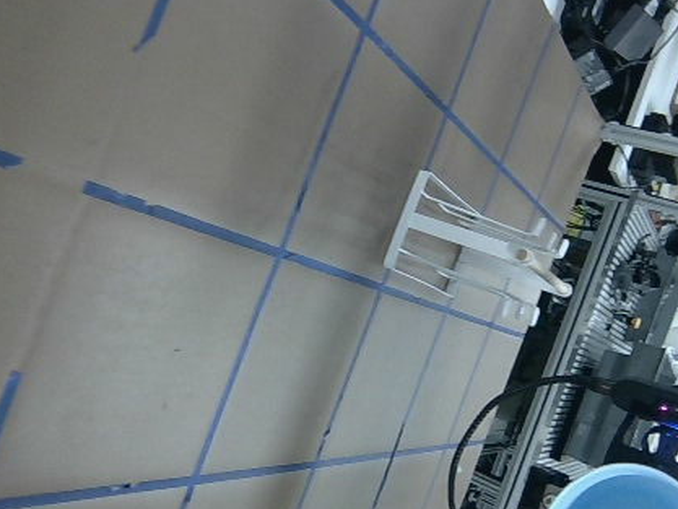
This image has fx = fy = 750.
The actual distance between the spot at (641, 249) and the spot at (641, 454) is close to 79.0 inches.
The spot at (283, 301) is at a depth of 30.5 inches.
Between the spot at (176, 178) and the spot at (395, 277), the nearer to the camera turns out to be the spot at (176, 178).
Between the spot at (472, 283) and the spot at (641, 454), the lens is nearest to the spot at (641, 454).
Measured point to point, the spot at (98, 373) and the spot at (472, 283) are 27.2 inches apart.
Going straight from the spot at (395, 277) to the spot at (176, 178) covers 16.8 inches.
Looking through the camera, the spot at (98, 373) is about 23.4 inches away.
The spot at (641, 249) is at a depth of 92.1 inches.
